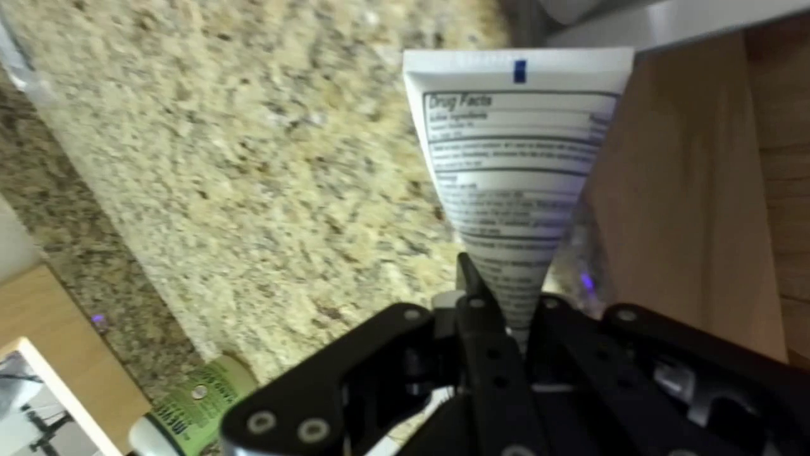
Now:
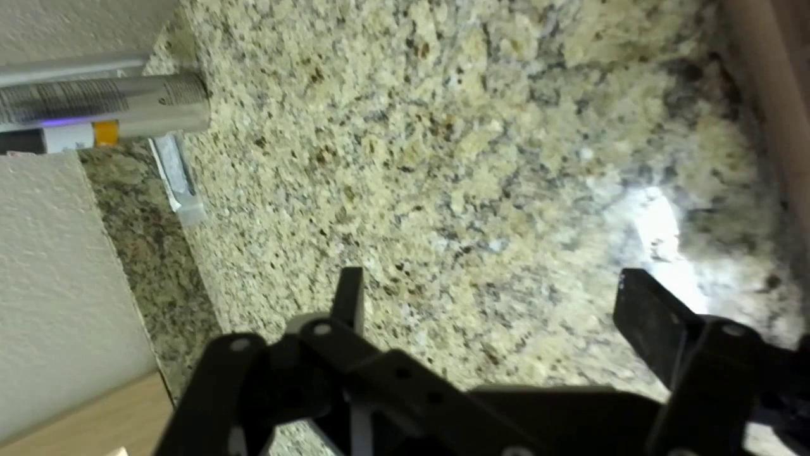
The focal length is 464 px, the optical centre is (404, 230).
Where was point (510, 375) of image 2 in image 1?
[351, 243]
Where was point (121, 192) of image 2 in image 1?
out of view
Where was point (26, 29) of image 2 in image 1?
out of view
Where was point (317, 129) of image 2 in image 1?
out of view
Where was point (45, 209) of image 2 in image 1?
out of view
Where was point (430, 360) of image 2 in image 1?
[288, 233]
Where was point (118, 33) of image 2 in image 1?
out of view
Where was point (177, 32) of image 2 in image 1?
out of view
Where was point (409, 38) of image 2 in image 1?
out of view
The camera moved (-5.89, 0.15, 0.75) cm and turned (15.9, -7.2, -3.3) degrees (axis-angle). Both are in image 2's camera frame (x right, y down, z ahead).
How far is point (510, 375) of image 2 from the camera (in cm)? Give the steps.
In image 1: (351, 243)
Lens distortion: small
Without the rotation = (351, 243) rotated by (-15.9, 7.2, 3.3) degrees = (404, 374)
Shift in x = 404 - 510 = -106 px
Pixels from centre = 404 - 404 = 0 px
Depth = (focal length * move right - pixels from centre * move ahead) / shift = (464 * (-5.89) - 0 * 0.75) / (-106) = (-2732.96 - 0) / (-106) = -2732.96 / (-106) = 25.8 cm
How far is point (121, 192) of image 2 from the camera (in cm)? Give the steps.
In image 1: out of view, so can't triangulate
Depth by eye ≈ 54.4 cm
